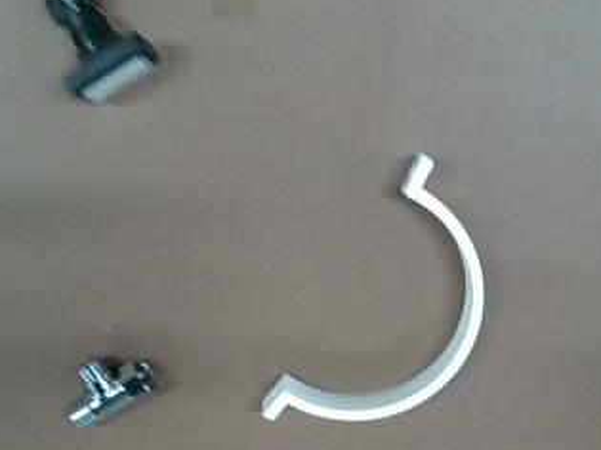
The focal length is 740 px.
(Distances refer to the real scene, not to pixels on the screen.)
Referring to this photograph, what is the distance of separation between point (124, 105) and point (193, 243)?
0.092m

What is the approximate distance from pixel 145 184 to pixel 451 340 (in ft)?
0.719

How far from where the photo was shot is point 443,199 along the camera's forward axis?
46.8cm

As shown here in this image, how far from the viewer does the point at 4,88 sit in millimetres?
461

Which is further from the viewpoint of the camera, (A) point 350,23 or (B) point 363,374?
(B) point 363,374

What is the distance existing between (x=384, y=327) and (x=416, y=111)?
0.138 m

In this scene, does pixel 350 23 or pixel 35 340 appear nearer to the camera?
pixel 350 23

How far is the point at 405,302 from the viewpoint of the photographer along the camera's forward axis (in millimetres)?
478

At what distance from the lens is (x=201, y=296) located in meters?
0.480

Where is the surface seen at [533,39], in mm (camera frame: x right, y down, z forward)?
(140, -111, 453)

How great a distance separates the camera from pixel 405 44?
455mm

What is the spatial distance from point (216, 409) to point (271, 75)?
0.219m

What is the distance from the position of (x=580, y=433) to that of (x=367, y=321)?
17.1 cm

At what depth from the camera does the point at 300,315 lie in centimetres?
48.1

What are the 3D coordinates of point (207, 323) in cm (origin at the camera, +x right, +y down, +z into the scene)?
(-6.1, 6.5, 48.2)

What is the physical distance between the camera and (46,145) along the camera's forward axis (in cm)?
46.6

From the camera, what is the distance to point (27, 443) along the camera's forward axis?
496mm

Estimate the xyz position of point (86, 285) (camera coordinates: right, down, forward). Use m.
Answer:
(-0.137, 0.039, 0.479)

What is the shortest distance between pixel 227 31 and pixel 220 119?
5.1 cm

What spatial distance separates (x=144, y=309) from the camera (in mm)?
481
